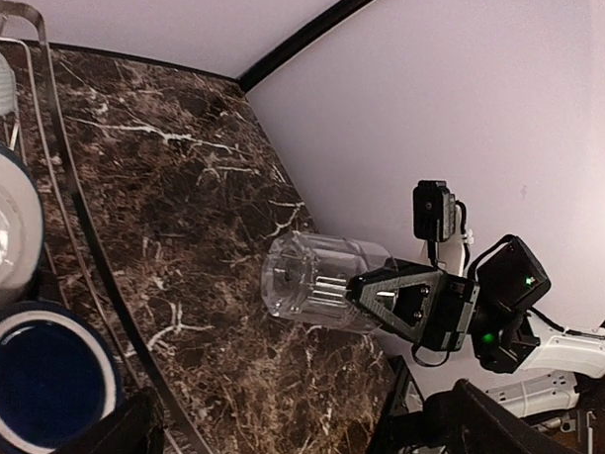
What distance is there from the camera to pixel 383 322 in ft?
0.825

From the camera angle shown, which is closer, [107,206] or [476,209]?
[107,206]

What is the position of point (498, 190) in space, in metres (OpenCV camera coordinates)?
(0.376, -0.070, 0.575)

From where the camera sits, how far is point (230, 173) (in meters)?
0.509

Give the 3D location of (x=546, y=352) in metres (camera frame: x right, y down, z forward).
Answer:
(0.299, 0.153, 0.322)

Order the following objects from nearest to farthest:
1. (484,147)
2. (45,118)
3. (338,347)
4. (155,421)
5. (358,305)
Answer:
1. (155,421)
2. (358,305)
3. (45,118)
4. (338,347)
5. (484,147)

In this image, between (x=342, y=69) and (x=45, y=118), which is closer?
(x=45, y=118)

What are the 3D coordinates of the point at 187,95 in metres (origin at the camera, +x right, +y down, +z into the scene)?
(-0.186, -0.213, 0.501)

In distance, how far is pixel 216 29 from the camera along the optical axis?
20.12 inches

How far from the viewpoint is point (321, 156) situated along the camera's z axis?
2.351ft

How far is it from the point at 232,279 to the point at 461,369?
57.5cm

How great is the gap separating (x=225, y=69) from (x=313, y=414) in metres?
0.664

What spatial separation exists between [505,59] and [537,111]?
4.53 inches

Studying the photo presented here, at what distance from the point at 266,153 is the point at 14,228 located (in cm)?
53.0

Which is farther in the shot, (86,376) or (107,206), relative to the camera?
(107,206)

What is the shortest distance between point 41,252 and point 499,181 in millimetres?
680

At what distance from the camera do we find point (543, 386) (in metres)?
0.399

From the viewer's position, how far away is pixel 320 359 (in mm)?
479

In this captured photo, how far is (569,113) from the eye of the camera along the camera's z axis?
481 millimetres

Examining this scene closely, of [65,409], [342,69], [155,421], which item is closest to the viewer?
[155,421]

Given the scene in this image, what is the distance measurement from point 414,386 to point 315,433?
16.03 inches

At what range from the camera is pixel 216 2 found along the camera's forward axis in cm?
44.6

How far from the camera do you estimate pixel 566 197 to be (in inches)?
20.26
